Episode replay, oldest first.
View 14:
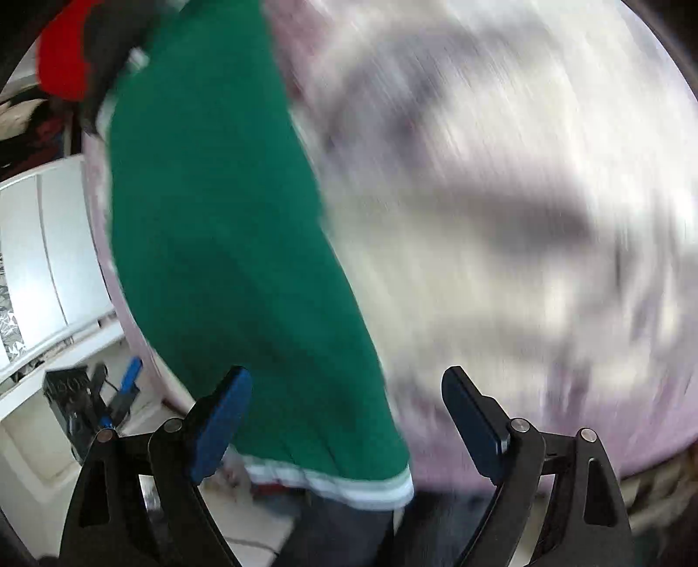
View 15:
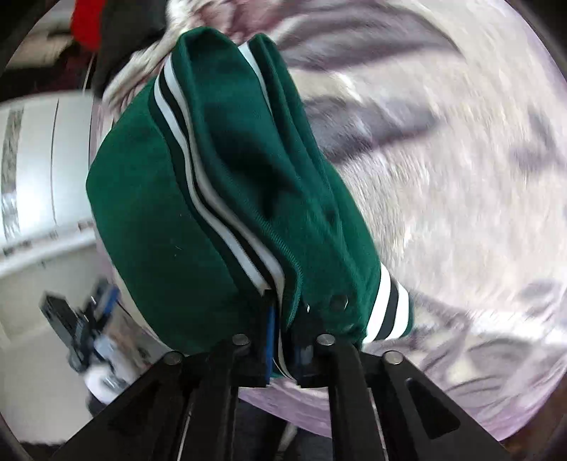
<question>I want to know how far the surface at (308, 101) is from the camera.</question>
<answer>17.4 cm</answer>
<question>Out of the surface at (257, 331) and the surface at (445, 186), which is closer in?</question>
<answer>The surface at (257, 331)</answer>
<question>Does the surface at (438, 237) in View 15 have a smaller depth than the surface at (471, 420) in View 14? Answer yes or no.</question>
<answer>No</answer>
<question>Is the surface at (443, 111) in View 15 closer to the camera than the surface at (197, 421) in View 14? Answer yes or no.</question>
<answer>No</answer>
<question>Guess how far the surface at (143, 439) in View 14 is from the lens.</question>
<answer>6.0 cm</answer>
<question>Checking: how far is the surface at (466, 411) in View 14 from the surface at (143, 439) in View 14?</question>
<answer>11.4 cm</answer>
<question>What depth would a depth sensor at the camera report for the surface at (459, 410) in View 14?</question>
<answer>9.4 cm</answer>
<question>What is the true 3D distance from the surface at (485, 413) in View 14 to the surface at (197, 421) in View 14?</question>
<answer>9.6 cm</answer>
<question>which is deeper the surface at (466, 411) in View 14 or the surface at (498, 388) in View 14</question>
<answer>The surface at (498, 388) in View 14</answer>
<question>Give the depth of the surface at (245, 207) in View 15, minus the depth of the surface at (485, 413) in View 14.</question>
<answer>2.4 cm</answer>
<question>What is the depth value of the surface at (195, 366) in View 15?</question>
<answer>6.6 cm</answer>
